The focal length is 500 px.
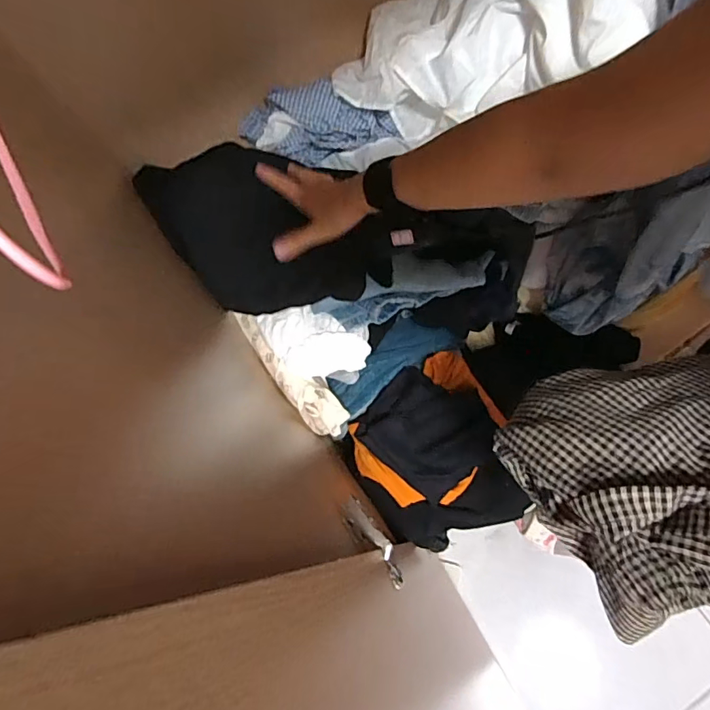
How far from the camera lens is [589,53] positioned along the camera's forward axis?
503 millimetres

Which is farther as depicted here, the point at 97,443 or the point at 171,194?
the point at 171,194

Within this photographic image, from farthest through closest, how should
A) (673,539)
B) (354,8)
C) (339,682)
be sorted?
(339,682) > (354,8) > (673,539)

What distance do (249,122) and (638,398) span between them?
0.60 metres

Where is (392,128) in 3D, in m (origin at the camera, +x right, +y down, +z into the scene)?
(0.056, -0.310, 0.682)

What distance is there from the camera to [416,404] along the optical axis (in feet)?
2.48

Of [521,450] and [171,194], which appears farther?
[171,194]

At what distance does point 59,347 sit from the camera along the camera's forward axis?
0.59 meters

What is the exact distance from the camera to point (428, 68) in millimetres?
619

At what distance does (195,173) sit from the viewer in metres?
0.68

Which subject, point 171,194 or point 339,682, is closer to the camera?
point 171,194

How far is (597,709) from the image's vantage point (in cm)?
101.6

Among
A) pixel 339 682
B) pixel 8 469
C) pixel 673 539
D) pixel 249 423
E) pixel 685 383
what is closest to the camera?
pixel 673 539

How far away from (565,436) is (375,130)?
50.9cm

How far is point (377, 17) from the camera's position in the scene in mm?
626

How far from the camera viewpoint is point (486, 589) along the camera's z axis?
112.4 centimetres

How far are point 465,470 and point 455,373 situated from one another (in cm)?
15.0

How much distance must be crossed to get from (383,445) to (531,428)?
40.5 cm

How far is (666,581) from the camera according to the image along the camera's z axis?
0.956ft

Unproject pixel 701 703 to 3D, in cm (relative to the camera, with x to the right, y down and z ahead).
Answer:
(76.6, 76.9, 98.8)

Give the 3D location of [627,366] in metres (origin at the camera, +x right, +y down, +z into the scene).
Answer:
(0.501, 0.020, 0.846)

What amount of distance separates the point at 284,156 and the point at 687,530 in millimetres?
626

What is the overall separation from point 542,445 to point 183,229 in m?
0.53
